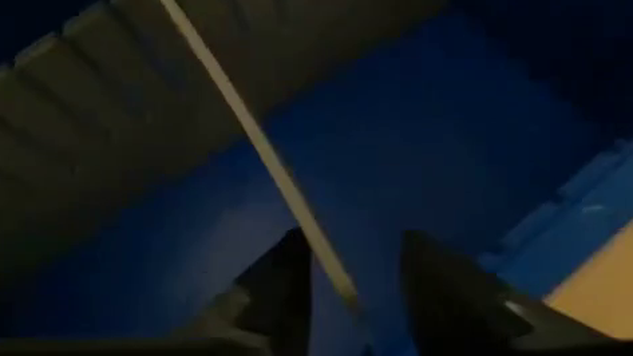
The estimated depth of the point at (539,320) from the camera is 6cm.
In camera coordinates, the point at (416,289) has a depth of 9cm.
Measured from the camera, the point at (435,316) is 8cm away.
Between the point at (297,241) and the point at (279,291), the lens is nearest to the point at (279,291).
The camera sees the point at (270,277) at a depth of 8cm.
